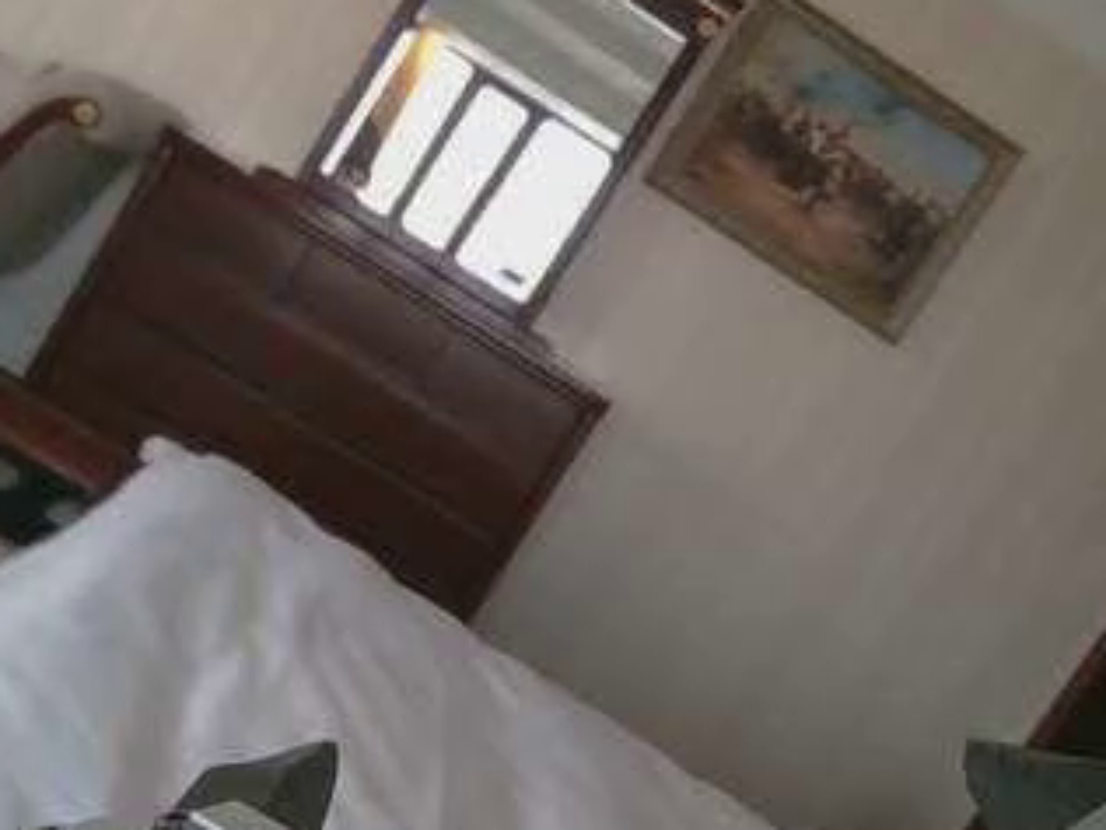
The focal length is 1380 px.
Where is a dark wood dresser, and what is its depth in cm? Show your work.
Pixel: (243, 327)
Edges: (103, 250), (542, 505)
Apparent size = √((542 - 103)² + (505 - 250)²) = 508 px
Real size ≈ 114.0 cm
Depth = focal length · real size / apparent size = 1380 · 114.0 / 508 = 309.7 cm
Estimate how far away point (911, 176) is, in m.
3.62
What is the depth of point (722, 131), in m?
3.56
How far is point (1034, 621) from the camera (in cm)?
381.2
